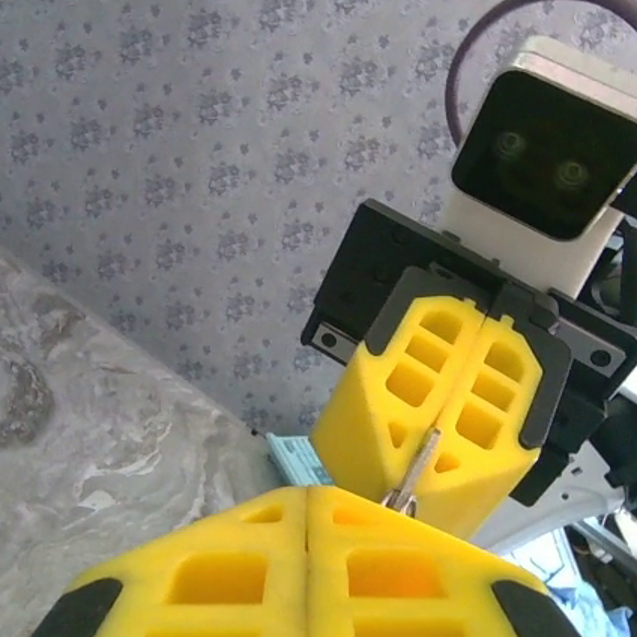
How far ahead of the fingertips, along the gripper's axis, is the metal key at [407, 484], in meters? It's 0.029 meters.
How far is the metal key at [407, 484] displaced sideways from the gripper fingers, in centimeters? I'd say 2.2 centimeters right.
